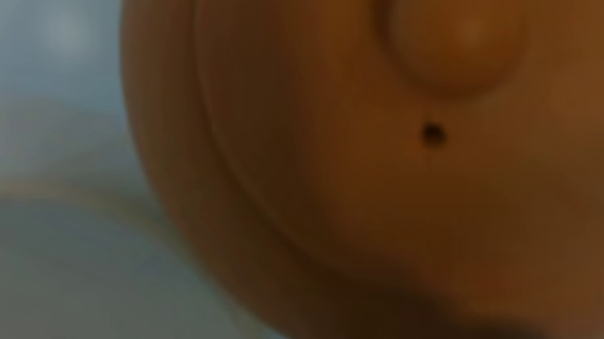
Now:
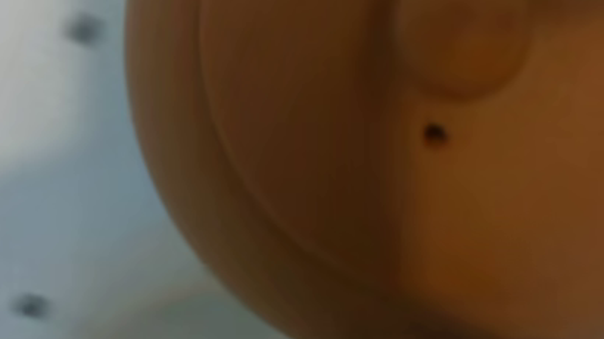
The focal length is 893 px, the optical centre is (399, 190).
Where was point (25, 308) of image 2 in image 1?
out of view
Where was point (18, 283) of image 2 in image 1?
out of view
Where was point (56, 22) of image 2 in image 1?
out of view
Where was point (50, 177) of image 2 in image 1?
out of view
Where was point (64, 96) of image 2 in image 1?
out of view
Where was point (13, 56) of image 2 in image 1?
out of view
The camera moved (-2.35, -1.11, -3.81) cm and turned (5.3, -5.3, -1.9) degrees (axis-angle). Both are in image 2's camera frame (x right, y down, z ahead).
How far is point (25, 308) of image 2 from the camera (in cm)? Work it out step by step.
Match in image 1: out of view, so can't triangulate
Depth by eye ≈ 26.2 cm
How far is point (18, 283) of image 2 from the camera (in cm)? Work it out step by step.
Match in image 1: out of view, so can't triangulate
Depth by eye ≈ 26.2 cm
